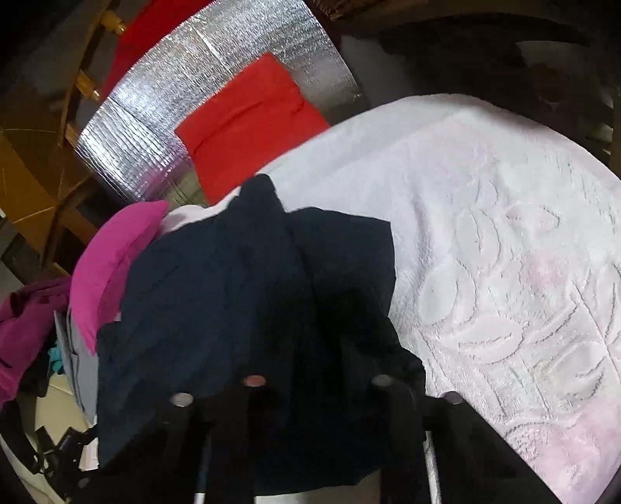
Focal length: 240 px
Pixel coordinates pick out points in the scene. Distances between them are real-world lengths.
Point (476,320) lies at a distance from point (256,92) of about 71.7 centimetres.
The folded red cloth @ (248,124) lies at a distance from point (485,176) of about 57.8 centimetres.
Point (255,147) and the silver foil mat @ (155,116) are 45.2 centimetres apart.
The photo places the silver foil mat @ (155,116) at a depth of 55.8 centimetres.
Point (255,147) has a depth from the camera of 53.6 centimetres.
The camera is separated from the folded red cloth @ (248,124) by 53.5 centimetres.
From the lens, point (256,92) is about 52.1 centimetres away.
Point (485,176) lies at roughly 18.1 centimetres from the camera.
